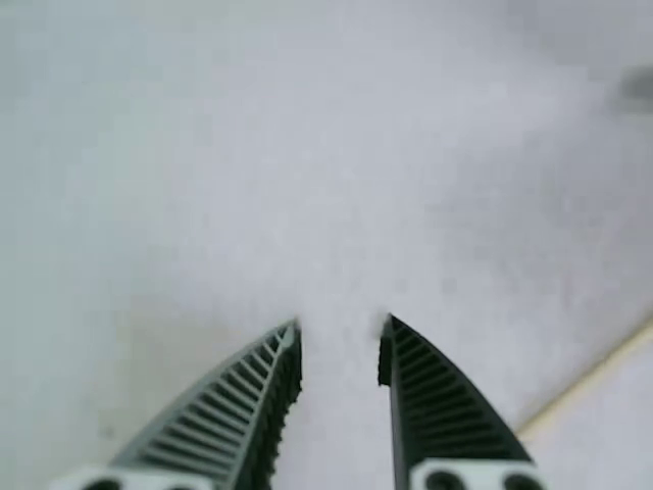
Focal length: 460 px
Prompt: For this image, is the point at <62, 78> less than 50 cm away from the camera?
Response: yes

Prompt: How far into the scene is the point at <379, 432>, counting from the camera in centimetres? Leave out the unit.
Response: 19.1

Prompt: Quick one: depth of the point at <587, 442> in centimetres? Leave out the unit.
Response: 17.3

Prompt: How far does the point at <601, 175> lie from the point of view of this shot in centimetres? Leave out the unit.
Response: 21.7

